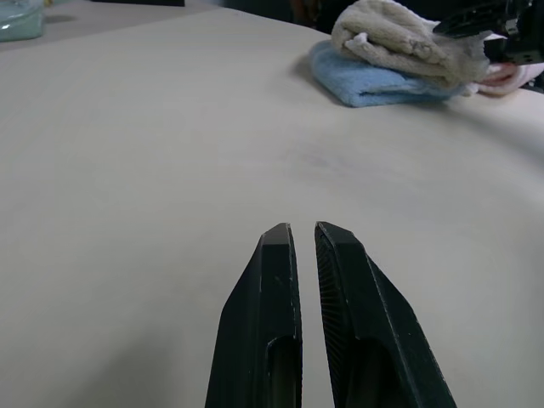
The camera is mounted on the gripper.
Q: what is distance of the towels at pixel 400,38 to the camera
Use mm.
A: 348mm
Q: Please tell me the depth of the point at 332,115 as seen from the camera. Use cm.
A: 33.6cm
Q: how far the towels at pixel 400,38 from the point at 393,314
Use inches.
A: 14.3in
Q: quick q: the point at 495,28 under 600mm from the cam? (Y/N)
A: Y
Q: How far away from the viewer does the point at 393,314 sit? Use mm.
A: 64mm
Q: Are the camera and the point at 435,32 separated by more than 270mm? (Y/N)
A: Y
